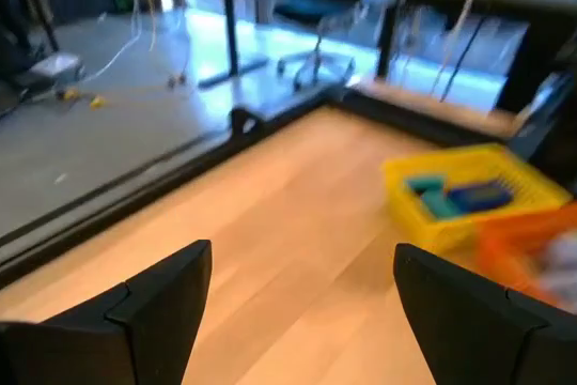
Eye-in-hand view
1. What is the remaining forward travel for the fingers to reach the small blue charger block at (481, 197)? In millimeters, please. A rough figure will do.
Around 273 millimeters forward.
2. how far in front of the tool tip is the yellow bin at (476, 164), along the approach
In millimeters, please. A rough figure will do.
Close to 321 millimeters.
3. The gripper needs to line up with the yellow bin at (476, 164); what side-to-side move does that take? In millimeters, please. A rough figure will do.
Maybe 246 millimeters right.
4. Estimate the left/right move needed to align the gripper with the small blue charger block at (481, 197). In millimeters, please. A rough figure will do.
My estimate is 231 millimeters right.
